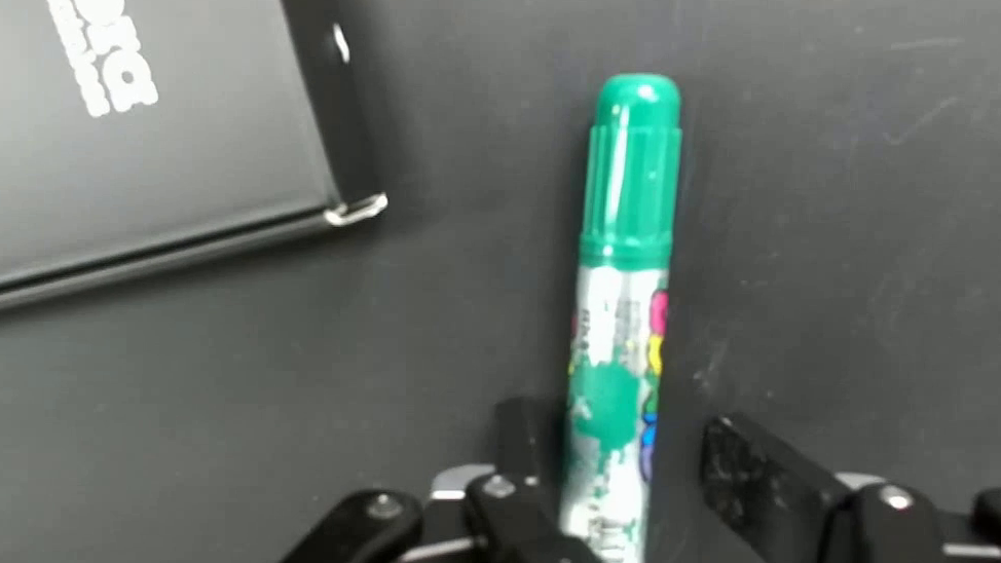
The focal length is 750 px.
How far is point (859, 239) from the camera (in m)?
0.15
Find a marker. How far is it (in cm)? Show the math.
Pixel: (622, 332)
Opposite edges: (574, 334), (662, 341)
Apparent span = sqrt((662 - 574)**2 + (341 - 334)**2) = 88 px
Real span ~ 1.7 cm
Depth = focal length * real span / apparent span = 750 * 1.7 / 88 = 14.5 cm
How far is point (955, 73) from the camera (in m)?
0.14
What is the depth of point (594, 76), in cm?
14.3
